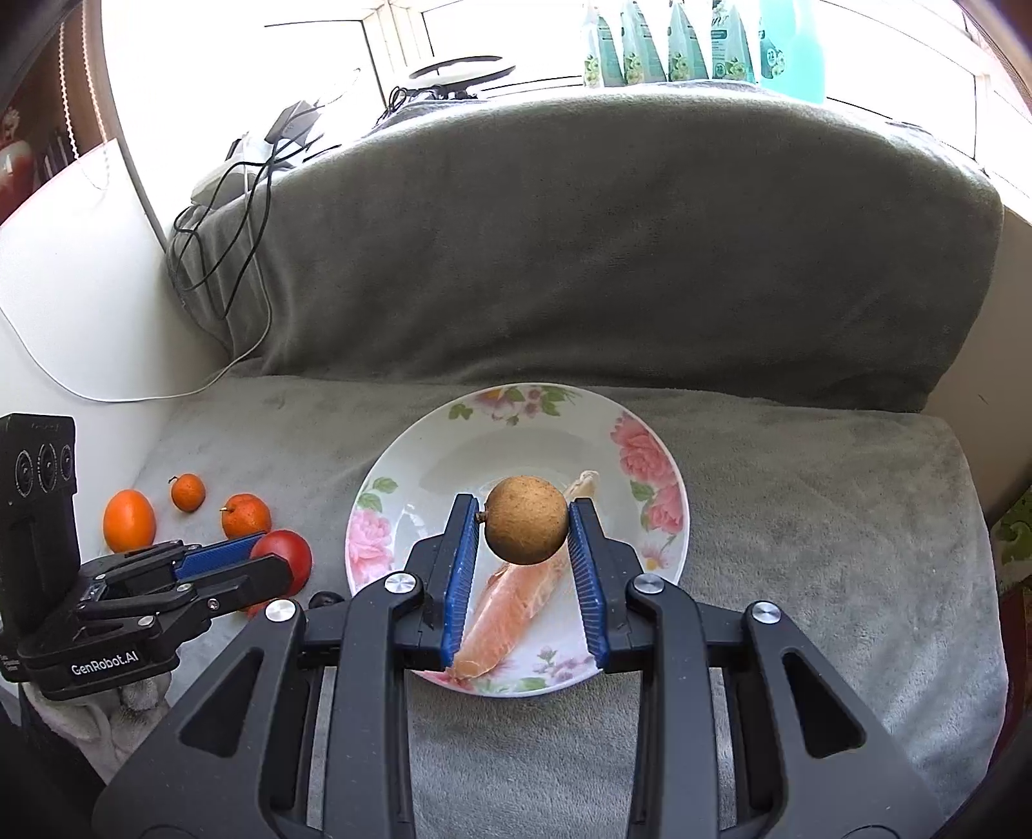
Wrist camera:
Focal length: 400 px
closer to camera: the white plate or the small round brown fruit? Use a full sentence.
Depth-wise, of the white plate and the small round brown fruit, the nearer is the small round brown fruit.

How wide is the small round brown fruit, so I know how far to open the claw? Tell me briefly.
The small round brown fruit measures 1in across.

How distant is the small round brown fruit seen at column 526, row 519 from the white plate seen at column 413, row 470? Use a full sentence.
The straight-line distance between the white plate and the small round brown fruit is 6in.

